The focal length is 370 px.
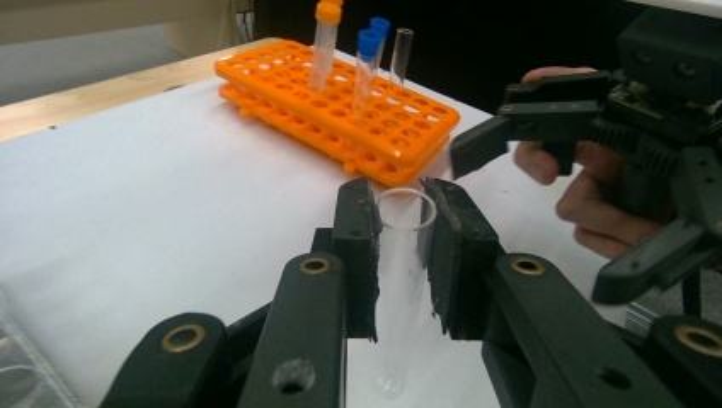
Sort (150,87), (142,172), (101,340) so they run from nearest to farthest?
(101,340) → (142,172) → (150,87)

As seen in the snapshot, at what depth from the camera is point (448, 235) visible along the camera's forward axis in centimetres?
8.4

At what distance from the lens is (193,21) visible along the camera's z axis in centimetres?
169.1

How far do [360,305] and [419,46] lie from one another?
1.17m

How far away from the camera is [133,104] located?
0.39m

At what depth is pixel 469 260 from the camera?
0.259 feet

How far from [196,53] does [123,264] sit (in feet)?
6.44

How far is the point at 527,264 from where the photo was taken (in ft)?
0.24

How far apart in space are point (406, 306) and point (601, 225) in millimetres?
179

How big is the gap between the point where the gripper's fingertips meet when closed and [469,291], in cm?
3.8

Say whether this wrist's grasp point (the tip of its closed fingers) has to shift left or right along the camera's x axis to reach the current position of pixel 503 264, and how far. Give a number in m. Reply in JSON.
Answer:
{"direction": "right", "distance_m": 0.019}

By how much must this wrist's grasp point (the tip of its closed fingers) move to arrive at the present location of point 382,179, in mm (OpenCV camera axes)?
(9, -24, 222)

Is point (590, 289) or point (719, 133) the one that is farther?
point (590, 289)

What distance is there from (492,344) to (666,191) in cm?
18.9

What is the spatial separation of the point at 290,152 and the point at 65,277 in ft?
0.68

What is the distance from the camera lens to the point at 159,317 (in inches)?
8.88

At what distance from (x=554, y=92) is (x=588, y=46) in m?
0.79

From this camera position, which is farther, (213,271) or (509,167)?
(509,167)

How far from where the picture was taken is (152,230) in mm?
273

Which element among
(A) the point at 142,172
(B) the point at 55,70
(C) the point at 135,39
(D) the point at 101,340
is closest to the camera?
(D) the point at 101,340

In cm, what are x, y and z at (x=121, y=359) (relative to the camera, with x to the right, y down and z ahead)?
(-13.3, 8.7, 20.4)

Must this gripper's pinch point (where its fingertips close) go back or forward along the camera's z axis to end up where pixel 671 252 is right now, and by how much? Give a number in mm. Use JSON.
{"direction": "forward", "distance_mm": 26}

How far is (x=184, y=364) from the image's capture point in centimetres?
5.2

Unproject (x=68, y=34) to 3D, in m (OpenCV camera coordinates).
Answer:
(-1.014, -0.589, 1.274)

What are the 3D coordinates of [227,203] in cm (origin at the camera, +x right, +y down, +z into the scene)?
(-11.0, -0.1, 30.6)

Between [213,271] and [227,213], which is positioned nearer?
[213,271]

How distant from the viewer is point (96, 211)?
27.8 cm
